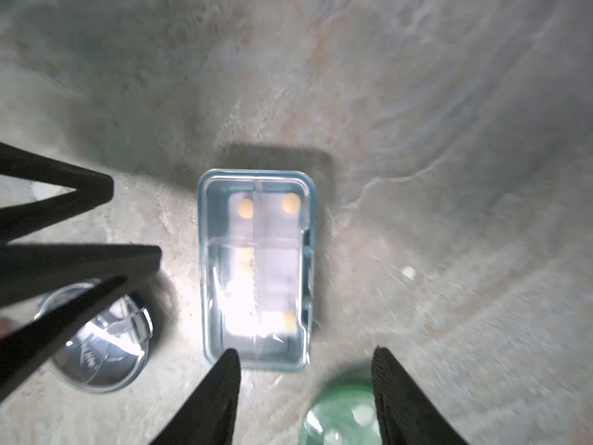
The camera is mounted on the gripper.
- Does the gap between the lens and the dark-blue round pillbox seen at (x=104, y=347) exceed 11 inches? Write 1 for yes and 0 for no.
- 0
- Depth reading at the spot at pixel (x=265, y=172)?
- Approximately 6.1 inches
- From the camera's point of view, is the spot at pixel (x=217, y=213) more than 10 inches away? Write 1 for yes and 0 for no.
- 0
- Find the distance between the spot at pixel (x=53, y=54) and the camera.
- Approximately 6.1 inches
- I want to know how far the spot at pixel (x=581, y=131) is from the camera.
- Approximately 5.8 inches
